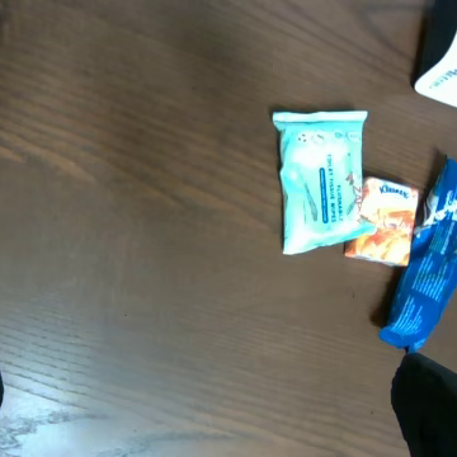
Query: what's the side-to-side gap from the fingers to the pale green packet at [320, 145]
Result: Just about 11.2 centimeters right.
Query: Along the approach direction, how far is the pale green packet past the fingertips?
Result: Approximately 29.3 centimeters.
